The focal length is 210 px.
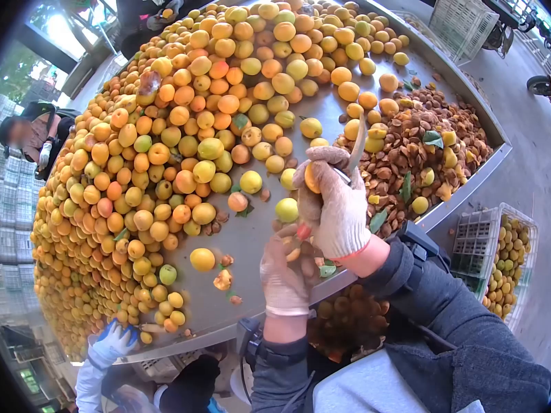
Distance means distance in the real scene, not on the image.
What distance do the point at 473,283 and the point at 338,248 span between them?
2.276 ft

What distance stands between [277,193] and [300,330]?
26.1 centimetres

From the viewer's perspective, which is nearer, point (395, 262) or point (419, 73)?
point (395, 262)

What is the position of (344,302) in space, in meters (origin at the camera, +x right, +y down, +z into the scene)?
(0.166, 0.237, 0.463)

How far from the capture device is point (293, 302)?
255mm

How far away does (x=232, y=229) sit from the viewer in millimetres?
429

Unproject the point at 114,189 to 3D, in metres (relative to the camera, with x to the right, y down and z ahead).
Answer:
(-0.336, -0.036, 0.347)

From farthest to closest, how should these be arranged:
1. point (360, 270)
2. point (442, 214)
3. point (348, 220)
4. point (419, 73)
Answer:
point (419, 73) > point (442, 214) > point (360, 270) > point (348, 220)

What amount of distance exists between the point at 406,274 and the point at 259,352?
9.51 inches

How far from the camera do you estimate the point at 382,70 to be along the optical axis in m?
0.44

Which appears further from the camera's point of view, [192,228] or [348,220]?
[192,228]

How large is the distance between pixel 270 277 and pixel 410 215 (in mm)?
288

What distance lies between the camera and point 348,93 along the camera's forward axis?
390mm

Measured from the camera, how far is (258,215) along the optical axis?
423 millimetres

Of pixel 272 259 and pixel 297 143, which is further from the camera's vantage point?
pixel 297 143

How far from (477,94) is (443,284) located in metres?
0.52

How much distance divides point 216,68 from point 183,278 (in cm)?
46.7

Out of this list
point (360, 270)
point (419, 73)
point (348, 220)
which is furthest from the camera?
point (419, 73)

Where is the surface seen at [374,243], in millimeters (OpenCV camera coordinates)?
(119, 45, 233)

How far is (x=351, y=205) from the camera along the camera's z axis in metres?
0.22

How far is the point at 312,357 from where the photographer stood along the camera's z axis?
387 mm

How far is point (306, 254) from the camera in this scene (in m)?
0.29

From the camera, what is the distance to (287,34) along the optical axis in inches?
13.38
